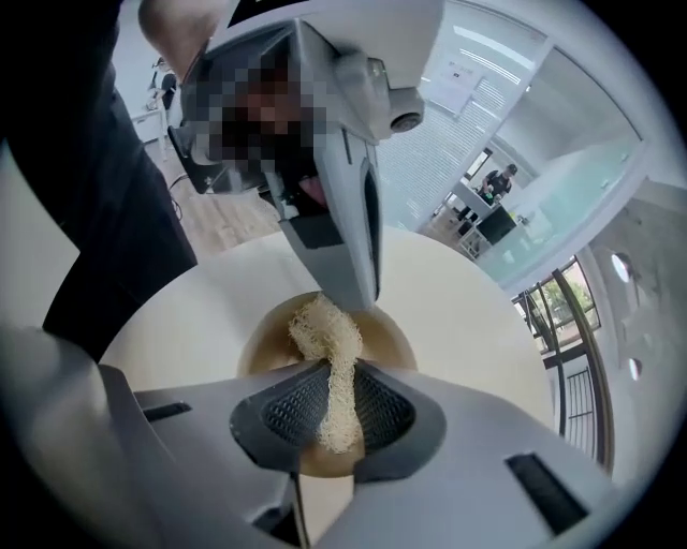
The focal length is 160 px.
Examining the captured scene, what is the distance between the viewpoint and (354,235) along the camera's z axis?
6.6 centimetres

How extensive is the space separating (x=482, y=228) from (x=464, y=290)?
96.76 inches

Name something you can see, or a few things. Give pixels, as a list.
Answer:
- scrubber (329, 332)

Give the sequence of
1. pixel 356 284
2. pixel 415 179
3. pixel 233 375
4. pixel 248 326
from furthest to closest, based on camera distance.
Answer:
pixel 415 179
pixel 248 326
pixel 233 375
pixel 356 284

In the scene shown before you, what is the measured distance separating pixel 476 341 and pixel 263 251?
13.53 inches

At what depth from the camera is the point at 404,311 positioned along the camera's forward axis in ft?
0.651

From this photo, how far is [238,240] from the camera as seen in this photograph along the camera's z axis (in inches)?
39.84

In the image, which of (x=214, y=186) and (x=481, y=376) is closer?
(x=214, y=186)

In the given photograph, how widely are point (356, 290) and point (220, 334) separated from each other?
12.8 cm

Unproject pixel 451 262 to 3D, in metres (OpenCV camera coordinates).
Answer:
(0.238, -0.035, 0.320)

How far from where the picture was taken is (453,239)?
242.6 centimetres

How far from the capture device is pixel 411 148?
108.6 centimetres

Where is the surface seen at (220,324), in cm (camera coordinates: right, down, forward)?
(-11.2, 4.2, 12.3)

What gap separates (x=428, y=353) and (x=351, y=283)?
0.531 ft

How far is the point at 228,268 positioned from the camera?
15.3 centimetres

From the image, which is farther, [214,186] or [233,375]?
[233,375]

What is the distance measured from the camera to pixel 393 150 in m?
1.193

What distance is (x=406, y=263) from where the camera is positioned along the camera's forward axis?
257 mm
